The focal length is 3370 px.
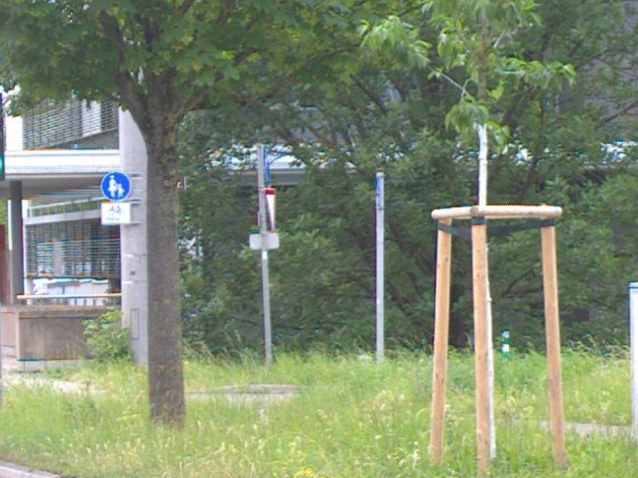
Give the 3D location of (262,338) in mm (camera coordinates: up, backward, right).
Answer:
(-1477, -50034, -845)

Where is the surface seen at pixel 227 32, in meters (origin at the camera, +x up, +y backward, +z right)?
(1.69, -27.79, -0.75)

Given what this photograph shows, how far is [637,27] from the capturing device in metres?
48.5

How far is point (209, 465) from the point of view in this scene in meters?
22.7

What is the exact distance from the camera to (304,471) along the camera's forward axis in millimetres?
21730

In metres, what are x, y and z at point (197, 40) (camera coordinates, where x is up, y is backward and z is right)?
(1.54, -26.31, -0.95)

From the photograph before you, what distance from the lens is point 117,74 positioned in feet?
90.3

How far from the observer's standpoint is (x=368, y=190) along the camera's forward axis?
52.2 meters

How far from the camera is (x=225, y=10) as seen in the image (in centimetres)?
2773

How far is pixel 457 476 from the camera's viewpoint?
19.0 m

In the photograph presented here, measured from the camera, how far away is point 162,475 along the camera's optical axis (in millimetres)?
23012

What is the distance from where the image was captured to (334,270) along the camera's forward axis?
48608 millimetres
